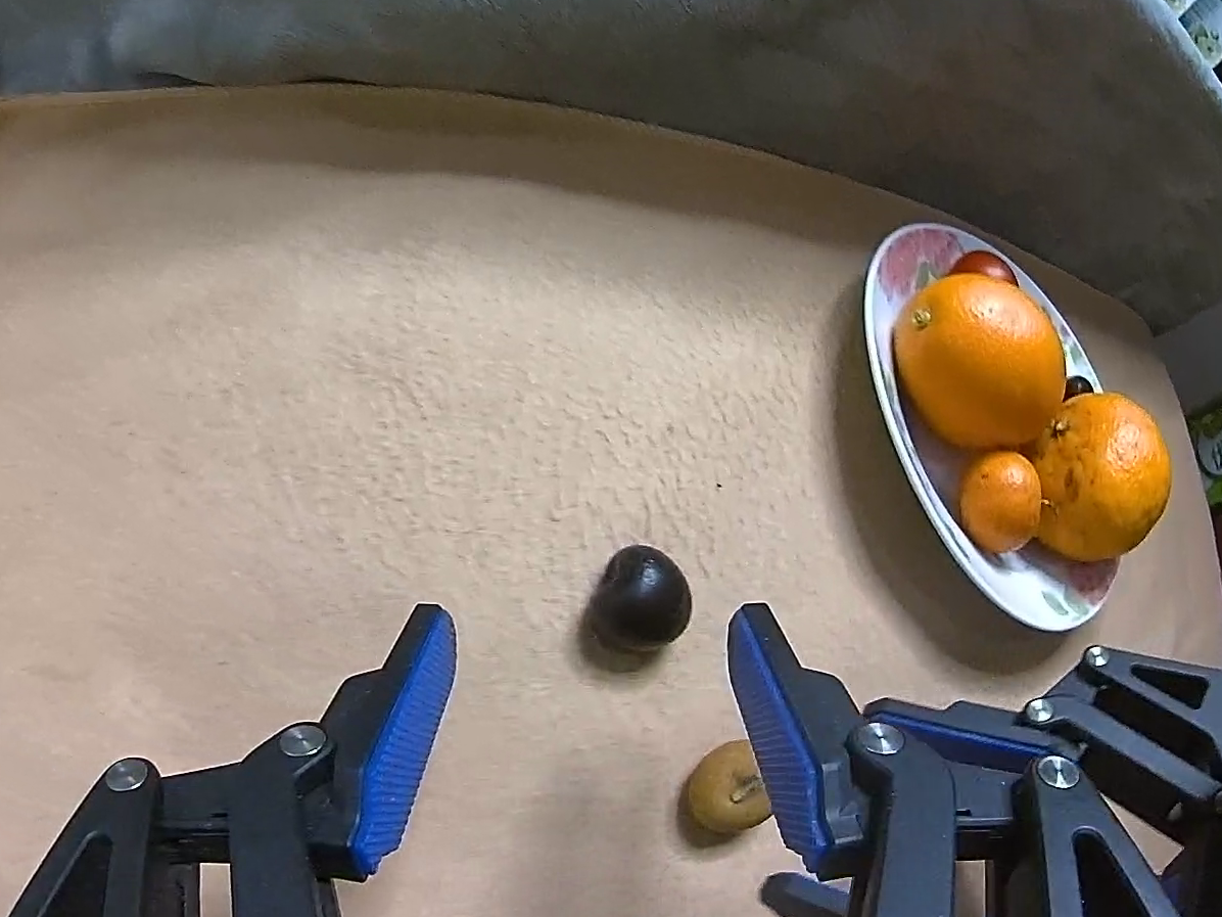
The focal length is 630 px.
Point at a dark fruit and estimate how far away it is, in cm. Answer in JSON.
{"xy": [643, 595], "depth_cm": 15.2}
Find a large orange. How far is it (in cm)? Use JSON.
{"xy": [977, 350], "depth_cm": 17.9}
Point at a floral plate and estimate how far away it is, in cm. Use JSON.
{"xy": [1045, 590], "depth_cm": 19.6}
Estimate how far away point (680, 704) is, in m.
0.164
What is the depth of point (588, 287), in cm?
20.4
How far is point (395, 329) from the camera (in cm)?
17.9
